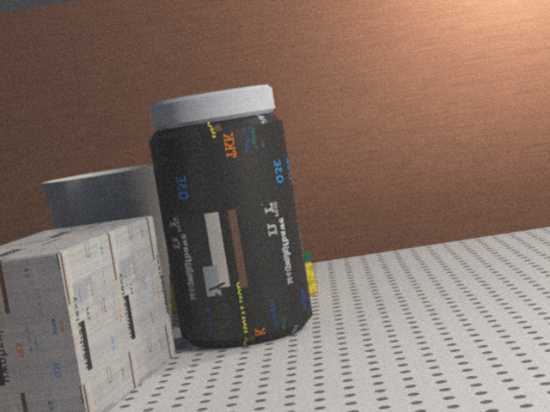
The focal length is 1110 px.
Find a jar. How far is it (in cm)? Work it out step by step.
Location: (229, 218)
Opposite edges: (209, 93), (251, 345)
Size in pixels = sqrt((251 - 209)^2 + (345 - 93)^2) = 255 px
Real size: about 13.3 cm
Distance from the camera = focal length * real size / size in pixels = 1110 * 13.3 / 255 = 57.9 cm
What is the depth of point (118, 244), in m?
0.53
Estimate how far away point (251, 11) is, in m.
1.12
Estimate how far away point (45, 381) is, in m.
0.47
